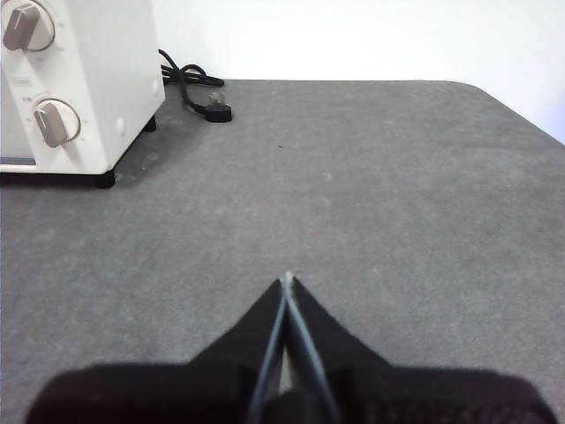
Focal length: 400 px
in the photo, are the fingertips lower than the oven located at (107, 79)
Yes.
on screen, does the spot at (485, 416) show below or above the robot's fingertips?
In the image, the spot at (485, 416) is below the robot's fingertips.
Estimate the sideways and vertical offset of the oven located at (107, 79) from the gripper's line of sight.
In its own frame, the gripper should go toward the oven located at (107, 79) by 6.4 inches to the left and 2.0 inches up.
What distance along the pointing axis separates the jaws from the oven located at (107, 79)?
Counting only the direction the gripper points, the oven located at (107, 79) is ahead of the jaw tips by 10.3 inches.
